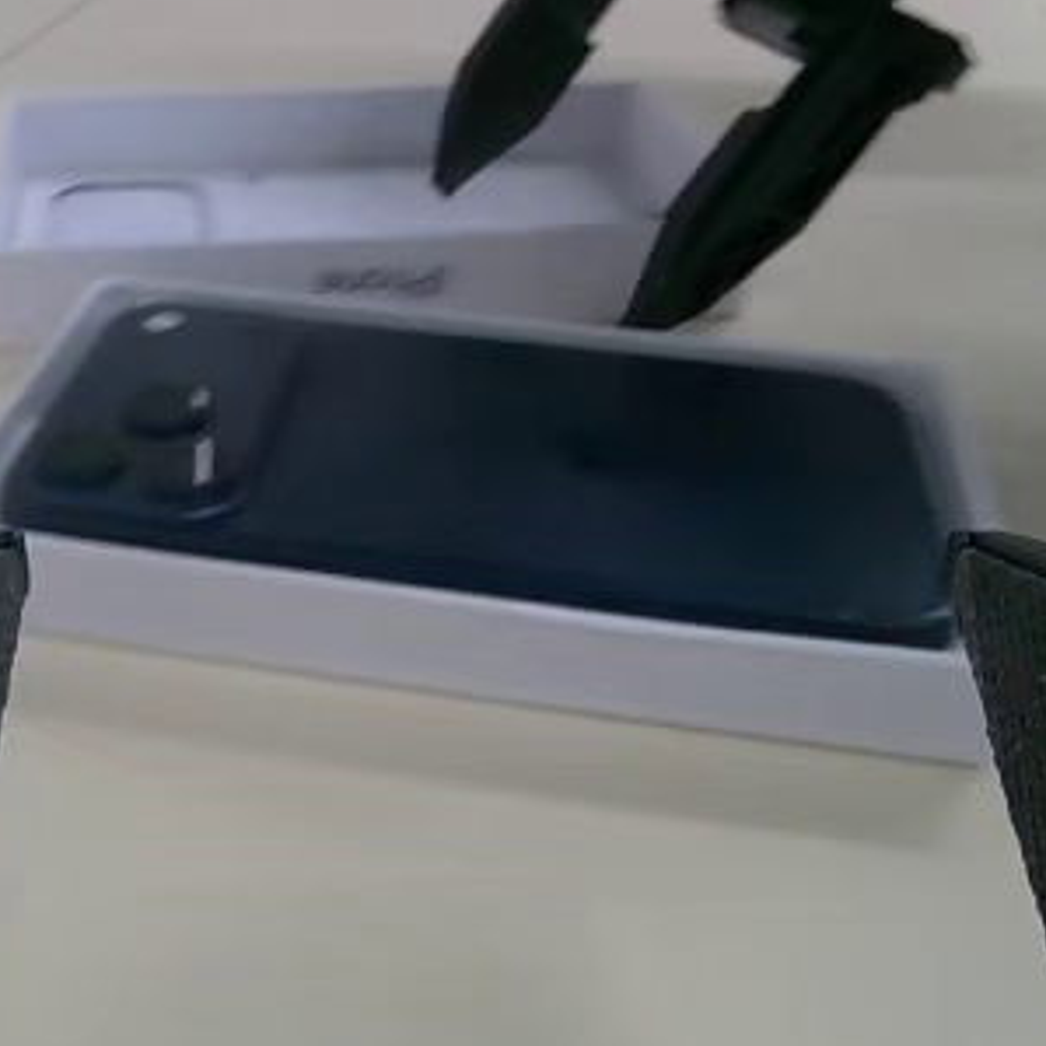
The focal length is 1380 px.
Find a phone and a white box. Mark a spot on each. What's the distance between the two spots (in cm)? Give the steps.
Phone: at (162, 414), depth ~ 23.9 cm
White box: at (760, 694), depth ~ 20.9 cm
Difference in the image plane ~ 10.5 cm
Depth difference = 23.9 - 20.9 = 3.0 cm
Distance = sqrt(difference in the image plane**2 + depth difference**2) = sqrt(10.5**2 + 3.0**2) = 10.9 cm
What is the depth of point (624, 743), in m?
0.212
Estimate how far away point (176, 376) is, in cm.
25.5
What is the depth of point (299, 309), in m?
0.279
